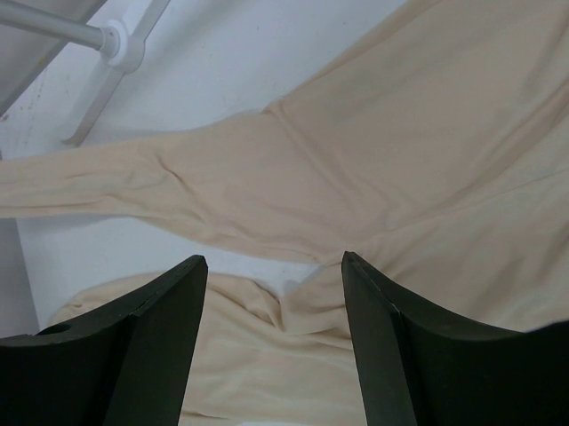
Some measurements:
the cloth at pixel x=418, y=157 sideways distance from gripper ... Right by 4 in.
the cloth at pixel x=418, y=157 forward offset from the fingertips along the approach axis ... 5 in.
